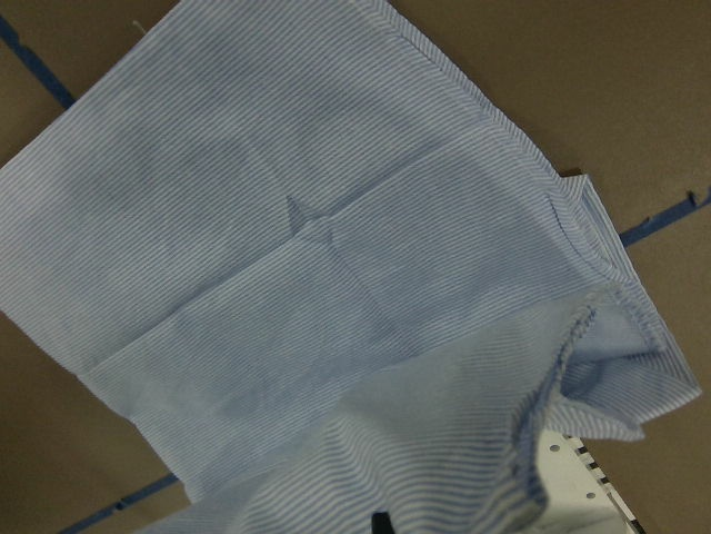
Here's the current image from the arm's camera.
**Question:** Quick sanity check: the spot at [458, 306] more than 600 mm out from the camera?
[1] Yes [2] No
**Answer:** 2

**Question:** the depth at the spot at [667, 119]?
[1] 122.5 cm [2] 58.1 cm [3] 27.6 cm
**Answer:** 3

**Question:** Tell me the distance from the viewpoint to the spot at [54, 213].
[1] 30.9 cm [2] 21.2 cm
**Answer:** 1

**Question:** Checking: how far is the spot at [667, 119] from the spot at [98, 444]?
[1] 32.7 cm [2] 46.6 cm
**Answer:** 2

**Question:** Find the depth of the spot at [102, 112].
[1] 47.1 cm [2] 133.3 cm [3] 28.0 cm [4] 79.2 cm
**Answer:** 3

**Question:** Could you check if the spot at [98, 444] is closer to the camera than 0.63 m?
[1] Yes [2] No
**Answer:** 1

